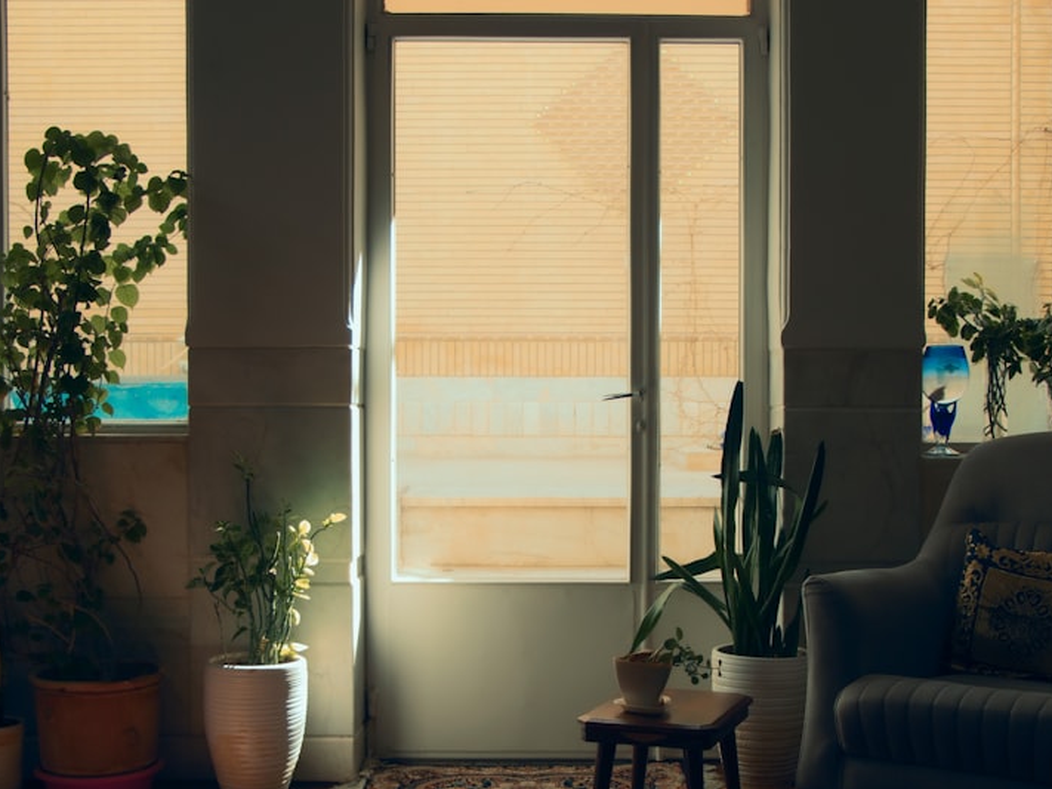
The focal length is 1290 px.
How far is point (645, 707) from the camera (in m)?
2.953
